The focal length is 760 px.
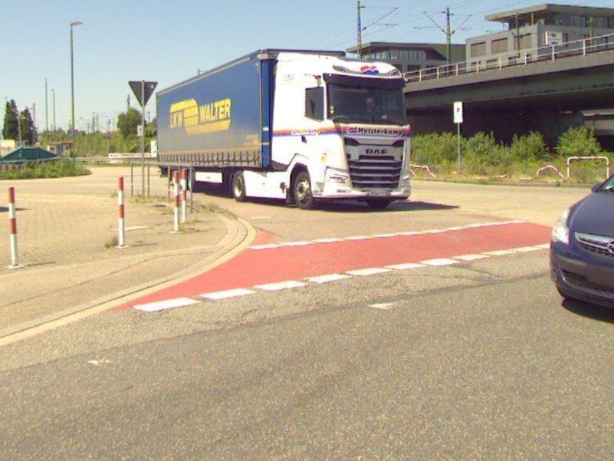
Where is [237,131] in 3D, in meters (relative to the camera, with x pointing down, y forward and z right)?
(-2.83, 22.54, -2.09)

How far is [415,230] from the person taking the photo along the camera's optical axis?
45.1ft

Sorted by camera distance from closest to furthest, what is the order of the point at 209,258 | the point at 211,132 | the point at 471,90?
the point at 209,258, the point at 211,132, the point at 471,90

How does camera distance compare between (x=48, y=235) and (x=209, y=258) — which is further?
(x=48, y=235)

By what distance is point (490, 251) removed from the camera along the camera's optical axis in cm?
1066

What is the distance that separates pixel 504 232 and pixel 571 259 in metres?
6.64

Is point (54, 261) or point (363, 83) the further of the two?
point (363, 83)

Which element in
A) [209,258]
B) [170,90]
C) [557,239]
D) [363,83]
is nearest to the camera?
[557,239]

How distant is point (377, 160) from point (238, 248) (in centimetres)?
829

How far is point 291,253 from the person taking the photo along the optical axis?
10.1 m

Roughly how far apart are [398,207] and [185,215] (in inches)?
258

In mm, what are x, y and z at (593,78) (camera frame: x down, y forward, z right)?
(-9328, 50002, 17873)

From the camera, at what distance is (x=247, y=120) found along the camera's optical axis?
21.7m

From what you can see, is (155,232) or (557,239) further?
(155,232)

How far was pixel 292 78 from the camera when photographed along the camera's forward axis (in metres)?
19.5

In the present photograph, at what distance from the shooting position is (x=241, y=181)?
2294 cm

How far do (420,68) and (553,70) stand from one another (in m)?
13.6

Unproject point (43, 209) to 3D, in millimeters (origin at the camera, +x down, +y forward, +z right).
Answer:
(-441, 17391, -6204)

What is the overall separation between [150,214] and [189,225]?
9.33 ft

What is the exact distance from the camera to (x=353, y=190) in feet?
59.6

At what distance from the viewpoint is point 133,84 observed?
2067 centimetres

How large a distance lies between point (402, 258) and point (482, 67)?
51.5 m

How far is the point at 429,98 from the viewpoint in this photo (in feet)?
221
